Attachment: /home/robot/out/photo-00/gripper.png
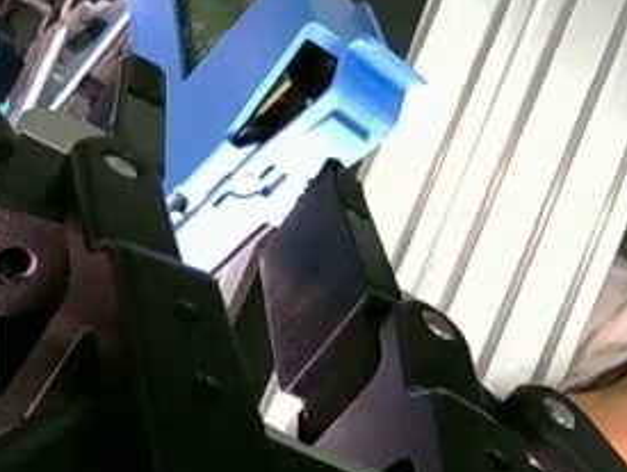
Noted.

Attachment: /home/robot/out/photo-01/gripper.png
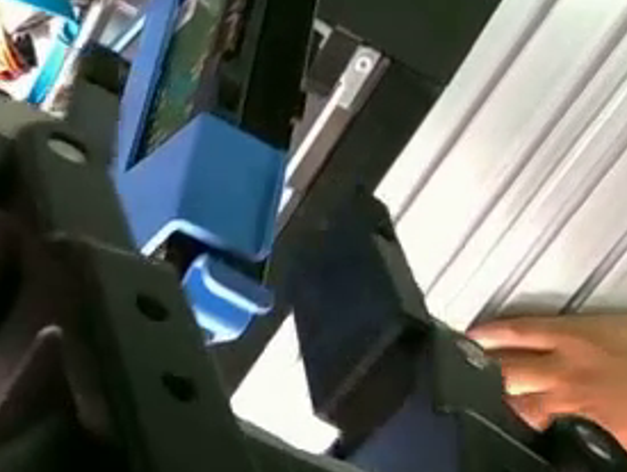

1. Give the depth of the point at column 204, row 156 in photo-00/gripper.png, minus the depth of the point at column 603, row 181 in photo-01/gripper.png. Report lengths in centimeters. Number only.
-32.1
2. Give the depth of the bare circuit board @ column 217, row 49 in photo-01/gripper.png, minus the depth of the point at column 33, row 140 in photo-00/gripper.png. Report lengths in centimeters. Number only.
9.2
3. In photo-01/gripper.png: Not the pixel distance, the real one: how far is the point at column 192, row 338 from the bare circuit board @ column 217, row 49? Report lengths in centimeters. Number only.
13.2
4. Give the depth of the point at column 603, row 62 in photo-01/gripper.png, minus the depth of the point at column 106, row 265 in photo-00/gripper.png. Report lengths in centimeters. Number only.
38.5
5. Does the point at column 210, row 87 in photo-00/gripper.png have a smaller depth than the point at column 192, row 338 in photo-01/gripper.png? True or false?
False.
